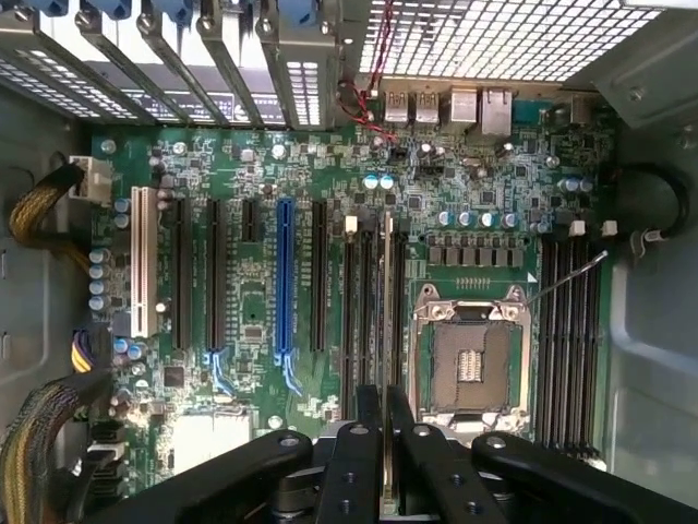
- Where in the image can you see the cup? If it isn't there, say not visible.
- not visible
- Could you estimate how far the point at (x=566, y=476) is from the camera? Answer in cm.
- ~8.6 centimetres
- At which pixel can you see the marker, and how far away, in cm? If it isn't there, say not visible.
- not visible
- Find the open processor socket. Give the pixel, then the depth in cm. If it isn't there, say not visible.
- (x=470, y=356), 26.8 centimetres
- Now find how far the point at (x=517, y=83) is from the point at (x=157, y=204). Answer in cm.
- ~21.0 centimetres
